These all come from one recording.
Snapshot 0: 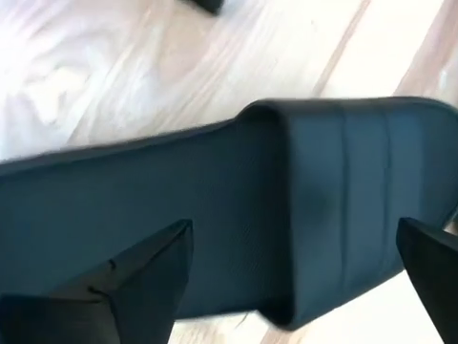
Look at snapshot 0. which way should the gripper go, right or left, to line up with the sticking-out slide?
left
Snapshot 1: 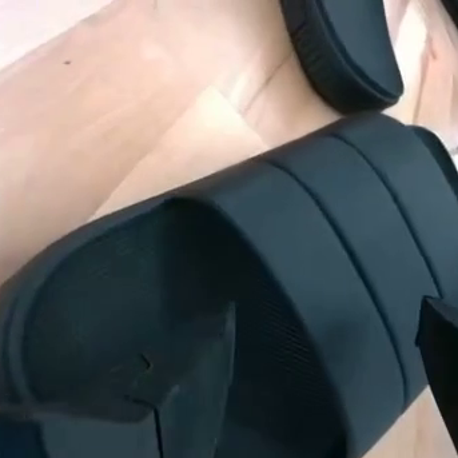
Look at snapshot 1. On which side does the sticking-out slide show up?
right
